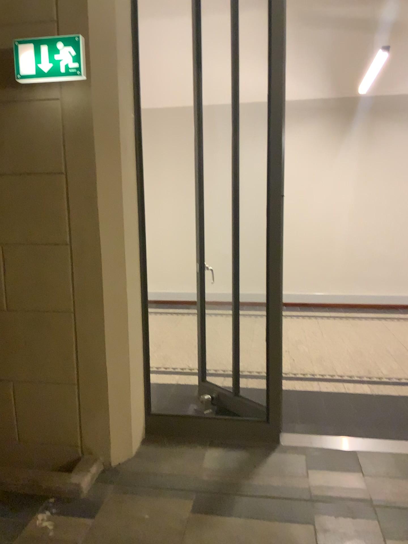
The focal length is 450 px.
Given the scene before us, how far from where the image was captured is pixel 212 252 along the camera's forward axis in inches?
138

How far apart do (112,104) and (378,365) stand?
3.25 m

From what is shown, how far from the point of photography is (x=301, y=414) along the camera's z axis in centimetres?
323

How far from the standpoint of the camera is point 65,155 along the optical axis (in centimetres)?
246

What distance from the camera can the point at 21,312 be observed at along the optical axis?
2.63m

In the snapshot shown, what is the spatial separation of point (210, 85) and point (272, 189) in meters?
1.59

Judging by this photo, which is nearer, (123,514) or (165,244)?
(123,514)

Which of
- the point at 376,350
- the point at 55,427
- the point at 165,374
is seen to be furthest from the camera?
the point at 376,350

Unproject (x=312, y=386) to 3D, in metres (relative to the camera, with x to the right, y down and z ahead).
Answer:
(0.90, 1.00, 3.74)

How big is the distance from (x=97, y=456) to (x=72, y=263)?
45.0 inches

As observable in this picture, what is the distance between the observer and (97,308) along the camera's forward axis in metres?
2.56

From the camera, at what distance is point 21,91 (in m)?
2.45

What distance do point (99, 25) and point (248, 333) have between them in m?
2.75

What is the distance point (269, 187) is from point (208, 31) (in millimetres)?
1866

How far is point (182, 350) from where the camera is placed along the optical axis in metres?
4.26

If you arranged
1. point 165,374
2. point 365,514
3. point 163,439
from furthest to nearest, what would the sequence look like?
point 165,374, point 163,439, point 365,514

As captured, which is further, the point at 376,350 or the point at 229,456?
the point at 376,350

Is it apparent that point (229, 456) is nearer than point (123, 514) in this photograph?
No

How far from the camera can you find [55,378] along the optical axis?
2.65m

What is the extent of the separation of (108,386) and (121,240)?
852 mm

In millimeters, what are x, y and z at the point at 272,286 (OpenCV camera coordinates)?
(422, 128, 2766)

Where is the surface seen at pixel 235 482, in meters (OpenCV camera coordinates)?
(0.18, 1.18, 2.46)

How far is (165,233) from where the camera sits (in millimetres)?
2902
